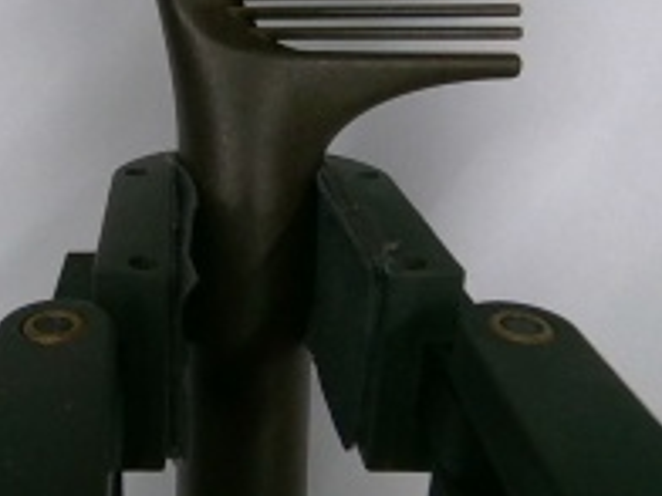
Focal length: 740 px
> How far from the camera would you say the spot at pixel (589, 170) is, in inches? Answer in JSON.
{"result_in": 5.8}
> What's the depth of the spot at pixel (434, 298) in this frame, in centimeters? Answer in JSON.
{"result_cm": 8.0}
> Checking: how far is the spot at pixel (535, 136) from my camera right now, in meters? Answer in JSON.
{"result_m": 0.146}
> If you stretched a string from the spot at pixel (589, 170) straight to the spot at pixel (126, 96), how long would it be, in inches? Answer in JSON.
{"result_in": 3.5}
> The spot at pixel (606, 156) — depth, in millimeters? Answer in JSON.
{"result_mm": 147}
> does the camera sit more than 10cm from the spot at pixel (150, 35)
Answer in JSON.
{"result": true}
